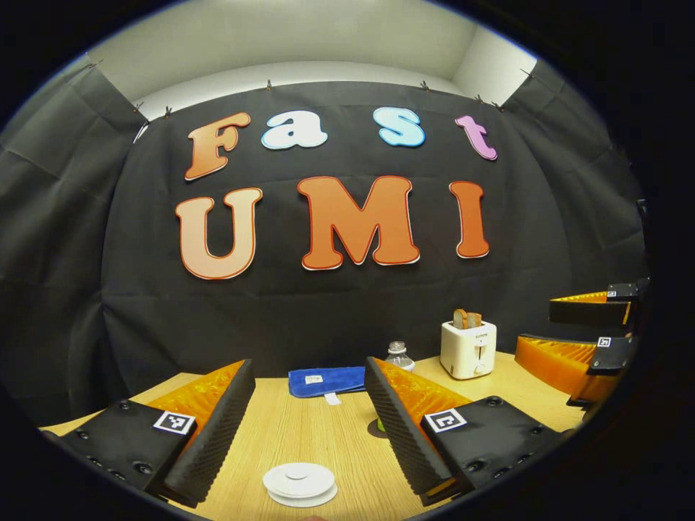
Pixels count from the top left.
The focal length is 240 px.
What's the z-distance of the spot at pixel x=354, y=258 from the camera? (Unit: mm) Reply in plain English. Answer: The depth of the spot at pixel x=354, y=258 is 684 mm.
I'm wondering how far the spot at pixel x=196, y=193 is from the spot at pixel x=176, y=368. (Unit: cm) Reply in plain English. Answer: The distance of the spot at pixel x=176, y=368 from the spot at pixel x=196, y=193 is about 72.7 cm.
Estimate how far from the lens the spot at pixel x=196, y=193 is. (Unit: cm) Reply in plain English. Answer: From the lens, the spot at pixel x=196, y=193 is about 63.9 cm away.
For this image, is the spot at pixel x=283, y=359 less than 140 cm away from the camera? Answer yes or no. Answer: Yes.
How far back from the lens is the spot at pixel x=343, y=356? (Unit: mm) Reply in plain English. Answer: In camera coordinates, the spot at pixel x=343, y=356 has a depth of 676 mm.
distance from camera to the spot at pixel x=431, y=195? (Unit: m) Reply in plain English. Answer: Along the camera's viewing axis, the spot at pixel x=431, y=195 is 0.718 m out.
